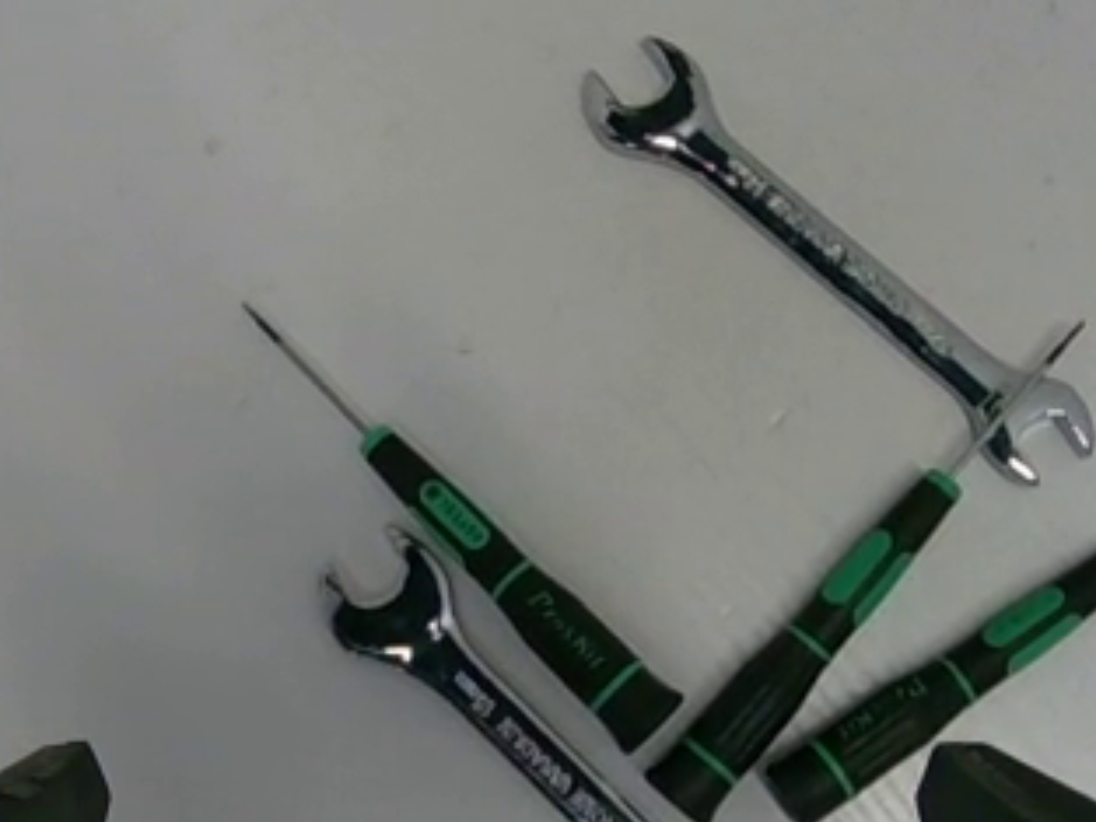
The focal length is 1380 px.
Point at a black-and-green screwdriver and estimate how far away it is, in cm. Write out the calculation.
Pixel: (558, 624)
Opposite edges: (260, 331), (656, 727)
Size in pixels = sqrt((656 - 260)^2 + (727 - 331)^2) = 560 px
Real size: about 13.8 cm
Distance = focal length * real size / size in pixels = 1380 * 13.8 / 560 = 34.0 cm
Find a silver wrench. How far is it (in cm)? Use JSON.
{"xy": [404, 631], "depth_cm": 32.9}
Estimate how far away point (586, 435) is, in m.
0.333
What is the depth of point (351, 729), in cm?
33.0
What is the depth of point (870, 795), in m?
0.317
